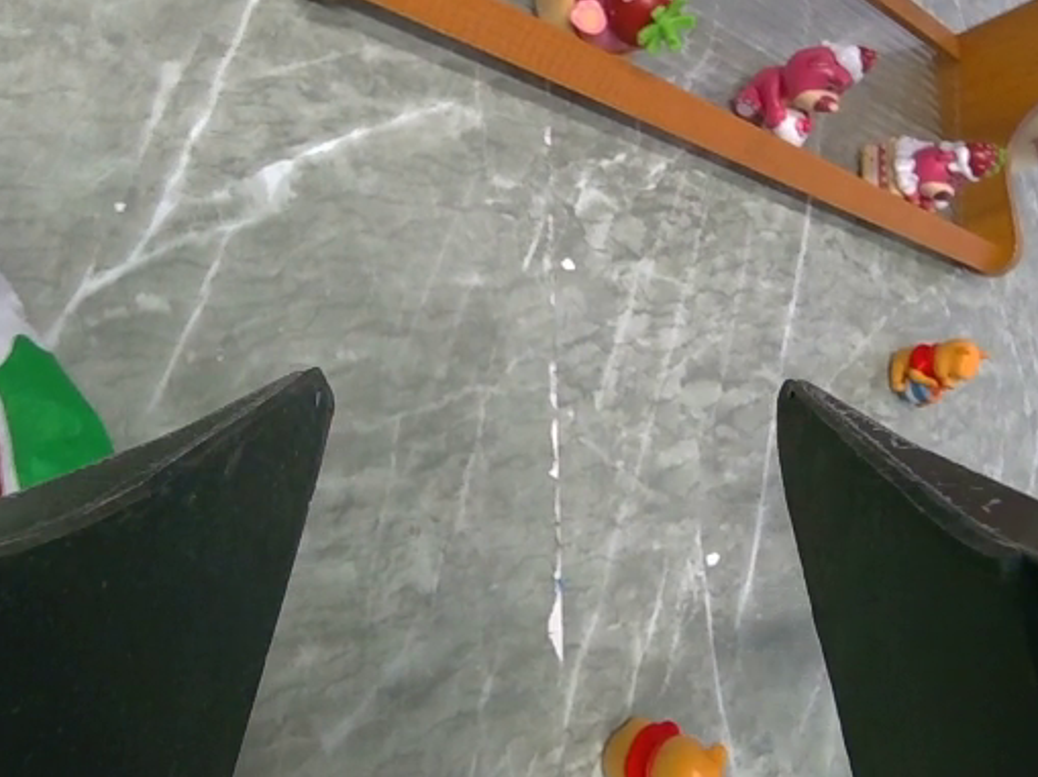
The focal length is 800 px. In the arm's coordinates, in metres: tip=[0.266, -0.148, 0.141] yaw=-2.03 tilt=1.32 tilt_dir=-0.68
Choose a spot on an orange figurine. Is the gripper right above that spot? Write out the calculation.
Orange figurine: at (924, 370)
Where the gripper would land: (287, 465)
Offset right in the picture ≈ 0.347 m
Offset up in the picture ≈ 0.087 m
Picture right, in the arm's axes = (cos(yaw), sin(yaw)) = (cos(-2.03), sin(-2.03)) = (-0.443, -0.896)
Picture up, in the arm's axes = (-sin(yaw), cos(yaw)) = (0.896, -0.443)
Move = offset right * picture right + offset up * picture up = 0.347 * (-0.443, -0.896) + 0.087 * (0.896, -0.443) = (-0.076, -0.349) m
Goal = tip + move = (0.266, -0.148) + (-0.076, -0.349) = (0.190, -0.497) m
Distance to move = sqrt((-0.076)^2 + (-0.349)^2) = 0.357 m
Lined up (within 0.02 m)? 0.357 >= 0.02, so no
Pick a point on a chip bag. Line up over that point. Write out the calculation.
Chip bag: at (15, 425)
Where the gripper would land: (287, 465)
Offset right in the picture ≈ -0.076 m
Offset up in the picture ≈ -0.007 m (measured parallel to the ground, though from here the point appears above the landing spot)
Picture right, in the arm's axes = (cos(yaw), sin(yaw)) = (cos(-2.03), sin(-2.03)) = (-0.443, -0.896)
Picture up, in the arm's axes = (-sin(yaw), cos(yaw)) = (0.896, -0.443)
Move = offset right * picture right + offset up * picture up = -0.076 * (-0.443, -0.896) + (-0.007) * (0.896, -0.443) = (0.027, 0.071) m
Goal = tip + move = (0.266, -0.148) + (0.027, 0.071) = (0.293, -0.077) m
Distance to move = sqrt(0.027^2 + 0.071^2) = 0.076 m
Lined up to begin with (within 0.02 m)? 0.076 >= 0.02, so no
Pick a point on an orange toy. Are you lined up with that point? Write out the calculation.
Orange toy: at (649, 751)
Where the gripper would land: (287, 465)
Offset right in the picture ≈ 0.132 m
Offset up in the picture ≈ -0.087 m
Picture right, in the arm's axes = (cos(yaw), sin(yaw)) = (cos(-2.03), sin(-2.03)) = (-0.443, -0.896)
Picture up, in the arm's axes = (-sin(yaw), cos(yaw)) = (0.896, -0.443)
Move = offset right * picture right + offset up * picture up = 0.132 * (-0.443, -0.896) + (-0.087) * (0.896, -0.443) = (-0.136, -0.080) m
Goal = tip + move = (0.266, -0.148) + (-0.136, -0.080) = (0.130, -0.228) m
Distance to move = sqrt((-0.136)^2 + (-0.080)^2) = 0.158 m
Lined up (within 0.02 m)? 0.158 >= 0.02, so no
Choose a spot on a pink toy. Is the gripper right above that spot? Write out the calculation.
Pink toy: at (802, 88)
Where the gripper would land: (287, 465)
Offset right in the picture ≈ 0.216 m
Offset up in the picture ≈ 0.206 m
Picture right, in the arm's axes = (cos(yaw), sin(yaw)) = (cos(-2.03), sin(-2.03)) = (-0.443, -0.896)
Picture up, in the arm's axes = (-sin(yaw), cos(yaw)) = (0.896, -0.443)
Move = offset right * picture right + offset up * picture up = 0.216 * (-0.443, -0.896) + 0.206 * (0.896, -0.443) = (0.089, -0.285) m
Goal = tip + move = (0.266, -0.148) + (0.089, -0.285) = (0.355, -0.433) m
Distance to move = sqrt(0.089^2 + (-0.285)^2) = 0.299 m
Lined up (within 0.02 m)? 0.299 >= 0.02, so no
